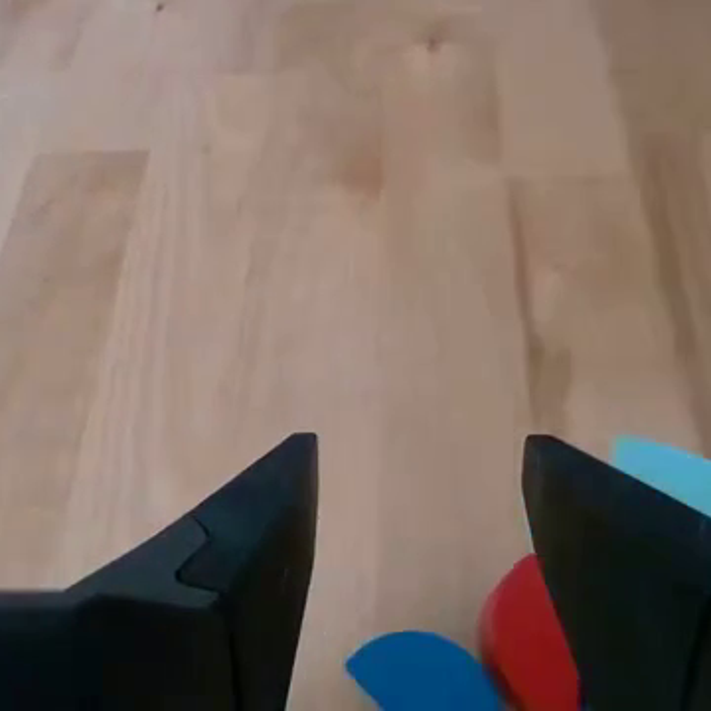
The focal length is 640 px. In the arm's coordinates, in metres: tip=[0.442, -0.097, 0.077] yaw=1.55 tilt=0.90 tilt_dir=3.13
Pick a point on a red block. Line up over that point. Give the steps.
Red block: pixel (532, 631)
Going straight down, the gripper lands at: (402, 578)
Offset right in the image ≈ 0.026 m
Offset up in the image ≈ -0.018 m
Image right, in the arm's axes = (cos(yaw), sin(yaw)) = (cos(1.55), sin(1.55)) = (0.021, 1.000)
Image up, in the arm's axes = (-sin(yaw), cos(yaw)) = (-1.000, 0.021)
Move = offset right × image right + offset up × image up = 0.026 × (0.021, 1.000) + (-0.018) × (-1.000, 0.021) = (0.019, 0.026) m
New position = tip + move = (0.442, -0.097) + (0.019, 0.026) = (0.461, -0.071) m
Distance to move = √(0.019² + 0.026²) = 0.032 m
Lined up already (within 0.02 m)? 0.032 ≥ 0.02, so no
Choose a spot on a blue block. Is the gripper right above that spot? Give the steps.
Blue block: pixel (413, 670)
Going straight down, the gripper lands at: (402, 578)
Offset right in the image ≈ 0.000 m
Offset up in the image ≈ -0.026 m
Image right, in the arm's axes = (cos(yaw), sin(yaw)) = (cos(1.55), sin(1.55)) = (0.021, 1.000)
Image up, in the arm's axes = (-sin(yaw), cos(yaw)) = (-1.000, 0.021)
Move = offset right × image right + offset up × image up = 0.000 × (0.021, 1.000) + (-0.026) × (-1.000, 0.021) = (0.026, -0.001) m
New position = tip + move = (0.442, -0.097) + (0.026, -0.001) = (0.468, -0.098) m
Distance to move = √(0.026² + (-0.001)²) = 0.026 m
Lined up (within 0.02 m)? 0.026 ≥ 0.02, so no
